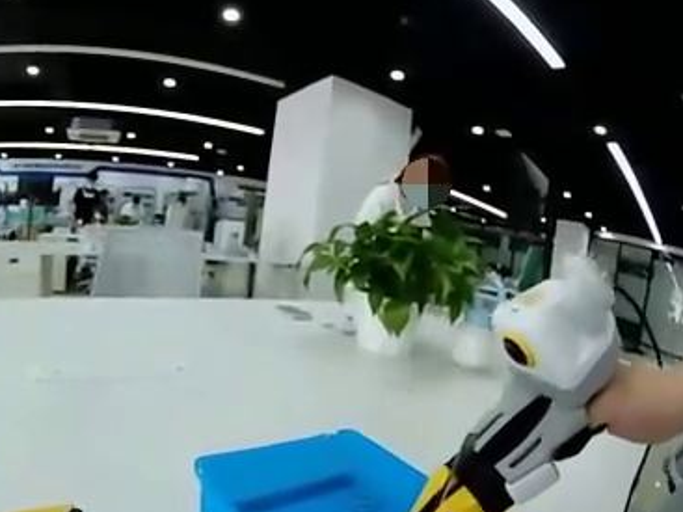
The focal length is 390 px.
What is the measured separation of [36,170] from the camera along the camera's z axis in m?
4.030

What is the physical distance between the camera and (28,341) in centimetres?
53.1

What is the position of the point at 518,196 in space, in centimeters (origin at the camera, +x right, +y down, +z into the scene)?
(92.8, -33.5, 190.1)

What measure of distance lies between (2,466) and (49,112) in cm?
568.6

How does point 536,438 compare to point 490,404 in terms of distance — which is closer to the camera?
point 536,438

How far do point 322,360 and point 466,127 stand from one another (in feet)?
13.545

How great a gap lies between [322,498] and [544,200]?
6.568 feet

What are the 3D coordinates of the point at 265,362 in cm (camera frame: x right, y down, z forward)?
(-13.4, 18.9, 67.3)

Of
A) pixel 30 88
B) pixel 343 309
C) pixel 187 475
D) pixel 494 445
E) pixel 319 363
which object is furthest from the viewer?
pixel 30 88

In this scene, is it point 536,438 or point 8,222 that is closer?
point 536,438

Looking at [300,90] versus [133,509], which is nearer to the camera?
[133,509]

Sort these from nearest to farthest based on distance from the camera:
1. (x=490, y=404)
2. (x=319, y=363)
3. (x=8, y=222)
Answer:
(x=490, y=404) → (x=319, y=363) → (x=8, y=222)

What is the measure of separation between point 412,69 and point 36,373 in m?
3.583

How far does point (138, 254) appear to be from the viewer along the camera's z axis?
155.1 centimetres

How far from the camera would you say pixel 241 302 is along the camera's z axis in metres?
1.183

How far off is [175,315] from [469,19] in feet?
9.043

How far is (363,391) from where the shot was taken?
23.96 inches

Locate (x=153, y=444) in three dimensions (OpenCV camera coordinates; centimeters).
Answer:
(-19.3, 19.4, 34.1)

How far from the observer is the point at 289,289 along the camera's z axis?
3376 millimetres

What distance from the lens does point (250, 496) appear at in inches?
11.13

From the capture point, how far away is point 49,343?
54.7 cm

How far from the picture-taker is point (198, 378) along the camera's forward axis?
0.539 metres

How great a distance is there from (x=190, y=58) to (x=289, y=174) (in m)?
1.545
